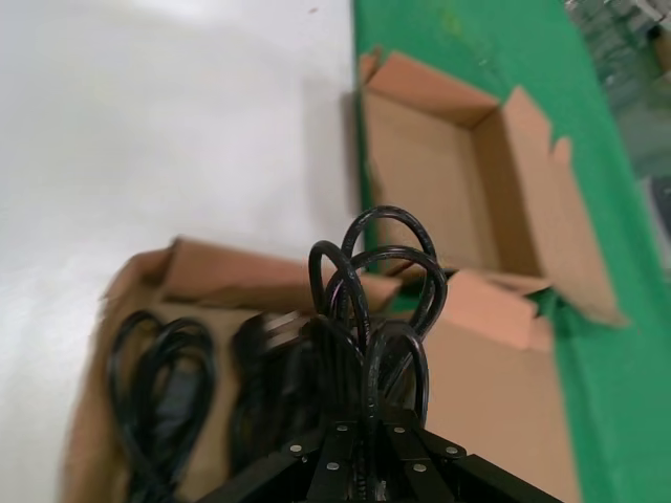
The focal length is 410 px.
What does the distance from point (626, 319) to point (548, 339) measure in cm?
16.2

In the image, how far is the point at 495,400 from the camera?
1.254 ft

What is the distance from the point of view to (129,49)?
360 millimetres

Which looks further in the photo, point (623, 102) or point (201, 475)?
point (623, 102)

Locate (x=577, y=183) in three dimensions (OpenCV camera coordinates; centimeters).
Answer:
(38.6, -11.3, 65.8)

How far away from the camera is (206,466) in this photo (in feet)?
0.867

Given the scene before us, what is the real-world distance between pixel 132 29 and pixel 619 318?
638mm

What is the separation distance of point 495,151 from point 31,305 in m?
0.494

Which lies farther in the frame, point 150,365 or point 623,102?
point 623,102

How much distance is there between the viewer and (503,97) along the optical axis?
0.631 meters

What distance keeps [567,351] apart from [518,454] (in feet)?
0.543

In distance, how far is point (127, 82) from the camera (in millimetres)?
347

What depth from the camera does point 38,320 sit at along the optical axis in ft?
0.843

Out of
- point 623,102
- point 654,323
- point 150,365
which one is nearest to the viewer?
point 150,365

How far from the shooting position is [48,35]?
33.1cm

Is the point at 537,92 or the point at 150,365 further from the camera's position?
the point at 537,92

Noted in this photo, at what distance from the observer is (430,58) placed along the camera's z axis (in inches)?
22.54

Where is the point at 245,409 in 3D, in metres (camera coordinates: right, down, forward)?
(-0.063, 0.106, 0.279)

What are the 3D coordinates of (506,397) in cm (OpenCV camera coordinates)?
(16.3, 13.8, 39.3)

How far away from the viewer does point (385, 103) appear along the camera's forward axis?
48.3cm

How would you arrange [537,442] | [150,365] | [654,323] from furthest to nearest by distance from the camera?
[654,323] → [537,442] → [150,365]

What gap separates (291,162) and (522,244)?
271 mm

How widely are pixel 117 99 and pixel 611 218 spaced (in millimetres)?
715
